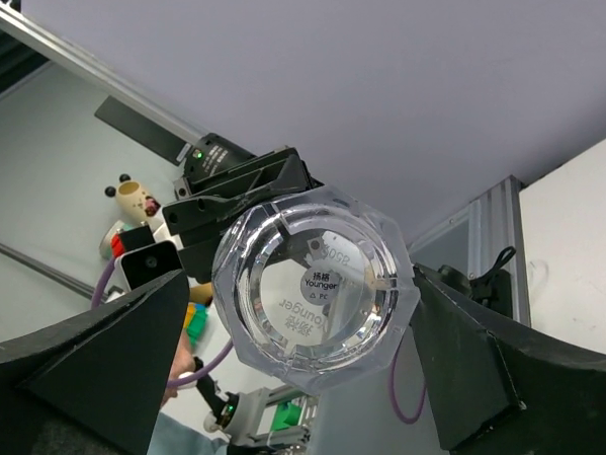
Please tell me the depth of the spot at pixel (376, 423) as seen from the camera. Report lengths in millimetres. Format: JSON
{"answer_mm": 658}
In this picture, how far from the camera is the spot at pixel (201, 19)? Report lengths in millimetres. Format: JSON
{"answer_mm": 625}
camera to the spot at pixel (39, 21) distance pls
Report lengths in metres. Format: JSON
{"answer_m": 0.716}
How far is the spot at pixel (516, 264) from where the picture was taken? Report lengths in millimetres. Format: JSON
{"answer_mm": 558}
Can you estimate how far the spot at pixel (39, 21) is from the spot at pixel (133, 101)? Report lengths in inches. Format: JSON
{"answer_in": 7.9}
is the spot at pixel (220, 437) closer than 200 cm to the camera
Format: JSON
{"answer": true}
